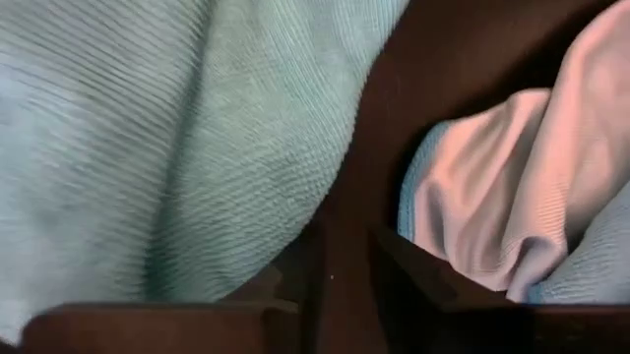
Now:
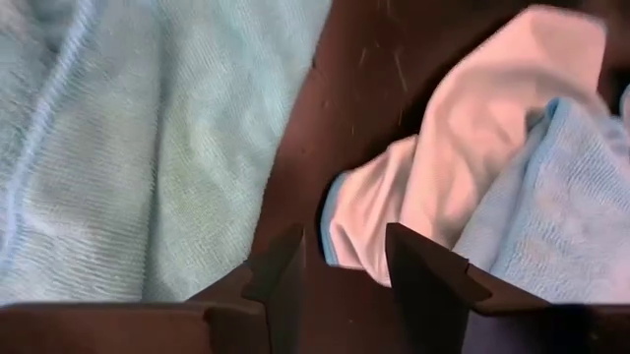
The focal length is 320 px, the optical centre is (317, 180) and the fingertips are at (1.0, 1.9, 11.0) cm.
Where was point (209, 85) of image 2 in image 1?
out of view
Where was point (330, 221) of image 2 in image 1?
[419, 182]
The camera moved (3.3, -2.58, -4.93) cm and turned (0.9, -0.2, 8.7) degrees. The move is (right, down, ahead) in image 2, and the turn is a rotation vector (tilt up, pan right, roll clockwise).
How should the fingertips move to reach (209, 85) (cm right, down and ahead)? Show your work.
In image 1: out of view, so can't triangulate
Estimated depth ≈ 14.3 cm
Right of the camera = (x − centre x) × depth / focal length = (209 − 317) × 14.3 / 320 = -4.8 cm
Down from the camera = (y − centre y) × depth / focal length = (85 − 180) × 14.3 / 320 = -4.2 cm
From the fingertips = (right, down, depth) − fingertips = (-4.8, -4.2, 14.3) − (1.0, 1.9, 11.0) = (-5.8, -6.1, 3.3) cm
Between the fingers? no
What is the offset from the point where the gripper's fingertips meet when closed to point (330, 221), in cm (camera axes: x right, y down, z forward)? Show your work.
In image 1: (419, 182)
Lens distortion: small
With the camera's turn undone = (419, 182) rotated by (-0.9, 0.2, -8.7) degrees = (420, 171)
Parallax in x = 420 − 330 = 90 px
Pixels from centre = 420 − 317 = 103 px
Depth = (focal length × move right − pixels from centre × move ahead) / parallax = (320 × 3.3 − 103 × (-4.93)) / 90 = (1056 − (-507.79)) / 90 = 1563.79 / 90 = 17.4 cm
Right of the camera = (x − centre x) × depth / focal length = (330 − 317) × 17.4 / 320 = 0.7 cm
Down from the camera = (y − centre y) × depth / focal length = (221 − 180) × 17.4 / 320 = 2.2 cm
From the fingertips = (right, down, depth) − fingertips = (0.7, 2.2, 17.4) − (1.0, 1.9, 11.0) = (-0.3, 0.3, 6.4) cm
Between the fingers? no
